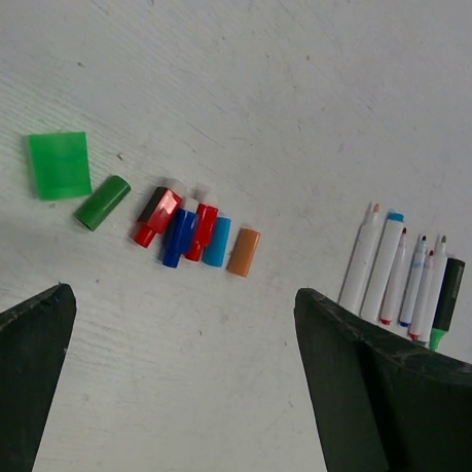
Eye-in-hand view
Q: Should you shift left or right to be lined up with the thin glossy white pen barrel at pixel column 421, row 251?
A: right
Q: Should you shift left or right to be lined up with the green cap at pixel column 109, row 194?
A: left
Q: How far ahead of the fingertips is the thin glossy white pen barrel at pixel column 421, row 251, measured along the gripper's pointing direction? Round it.
A: 16 centimetres
